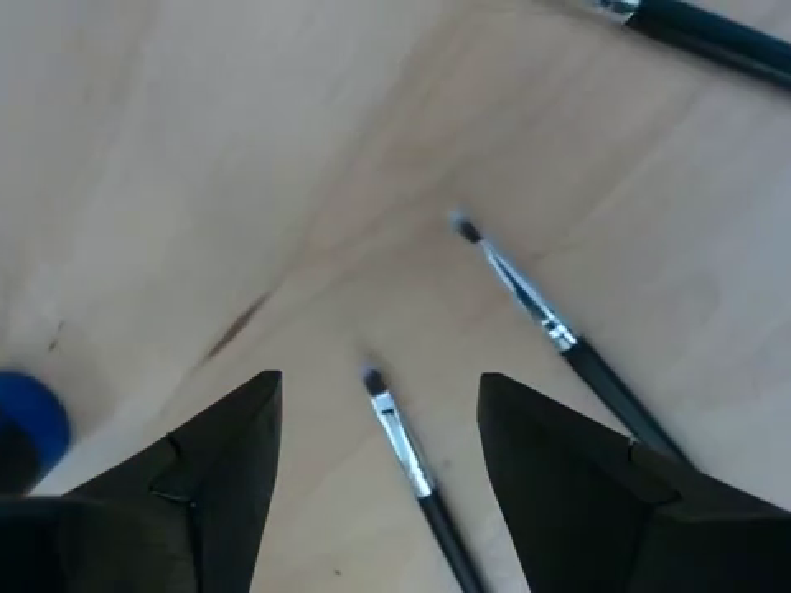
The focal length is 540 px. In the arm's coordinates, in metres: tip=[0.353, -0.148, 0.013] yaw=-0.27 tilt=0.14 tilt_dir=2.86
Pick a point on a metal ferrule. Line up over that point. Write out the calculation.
Metal ferrule: at (388, 417)
Spot straight below the gripper: (383, 354)
Offset right in the image ≈ 0.002 m
Offset up in the image ≈ -0.017 m
Image right, in the arm's axes = (cos(yaw), sin(yaw)) = (cos(-0.27), sin(-0.27)) = (0.964, -0.267)
Image up, in the arm's axes = (-sin(yaw), cos(yaw)) = (0.267, 0.964)
Move = offset right × image right + offset up × image up = 0.002 × (0.964, -0.267) + (-0.017) × (0.267, 0.964) = (-0.003, -0.017) m
Target = tip + move = (0.353, -0.148) + (-0.003, -0.017) = (0.350, -0.165) m
Length of the move = √((-0.003)² + (-0.017)²) = 0.017 m
Already lined up (within 0.02 m)? 0.017 < 0.02, so yes
